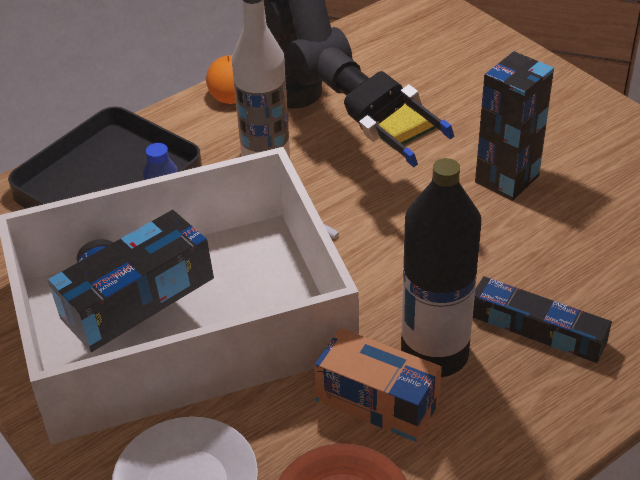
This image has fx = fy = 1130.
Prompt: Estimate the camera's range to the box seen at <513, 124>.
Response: approx. 5 ft

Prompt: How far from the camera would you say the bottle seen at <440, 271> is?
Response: approx. 4 ft

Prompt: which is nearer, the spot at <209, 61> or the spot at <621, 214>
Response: the spot at <621, 214>

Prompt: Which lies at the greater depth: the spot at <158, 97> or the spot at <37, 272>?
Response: the spot at <158, 97>

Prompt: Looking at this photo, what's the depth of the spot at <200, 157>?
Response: approx. 6 ft

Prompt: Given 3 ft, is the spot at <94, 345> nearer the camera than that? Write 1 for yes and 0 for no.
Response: 0

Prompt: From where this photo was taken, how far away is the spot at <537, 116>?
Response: approx. 5 ft

